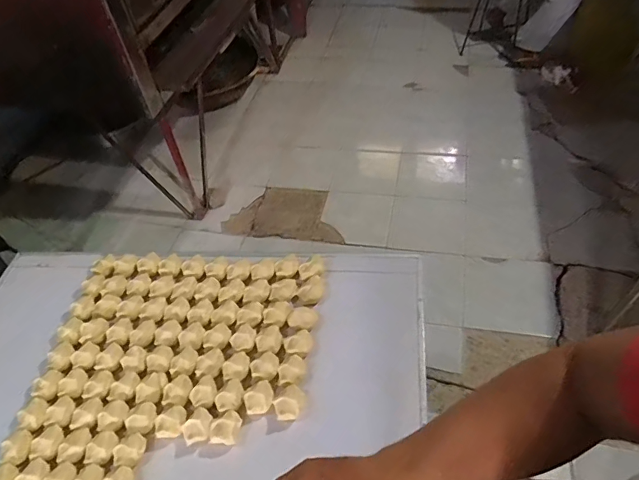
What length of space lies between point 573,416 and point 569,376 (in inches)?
1.37

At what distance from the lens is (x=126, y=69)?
1.484 metres

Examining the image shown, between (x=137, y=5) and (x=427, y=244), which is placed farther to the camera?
(x=427, y=244)

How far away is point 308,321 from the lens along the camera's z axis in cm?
70.5

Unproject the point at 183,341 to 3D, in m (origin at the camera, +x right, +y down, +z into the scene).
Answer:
(-0.217, 0.162, 0.716)

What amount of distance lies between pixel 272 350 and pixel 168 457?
20.0 centimetres

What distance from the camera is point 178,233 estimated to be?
2.113 metres

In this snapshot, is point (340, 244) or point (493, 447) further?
point (340, 244)

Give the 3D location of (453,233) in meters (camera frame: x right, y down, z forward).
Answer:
(0.560, -0.027, 1.877)

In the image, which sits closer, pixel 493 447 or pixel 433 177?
pixel 493 447

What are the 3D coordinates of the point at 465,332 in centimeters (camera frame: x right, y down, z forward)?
(50.0, 31.6, 154.1)

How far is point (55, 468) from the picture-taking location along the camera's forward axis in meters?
0.616

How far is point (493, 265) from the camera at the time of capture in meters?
1.665

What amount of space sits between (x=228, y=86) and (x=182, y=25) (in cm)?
72.0

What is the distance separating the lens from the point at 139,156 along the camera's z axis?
2300 mm

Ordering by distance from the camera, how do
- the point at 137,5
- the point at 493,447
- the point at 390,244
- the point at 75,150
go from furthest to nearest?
the point at 75,150 → the point at 390,244 → the point at 137,5 → the point at 493,447

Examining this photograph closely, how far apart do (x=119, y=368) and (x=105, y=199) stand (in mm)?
1890

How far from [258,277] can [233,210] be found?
1.376 m

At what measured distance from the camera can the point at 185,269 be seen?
806mm

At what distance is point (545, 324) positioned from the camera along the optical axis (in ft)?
5.316

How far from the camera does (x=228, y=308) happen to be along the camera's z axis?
74.7 cm

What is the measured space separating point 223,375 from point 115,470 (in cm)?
18.0

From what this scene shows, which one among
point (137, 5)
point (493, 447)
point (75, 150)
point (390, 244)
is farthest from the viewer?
point (75, 150)
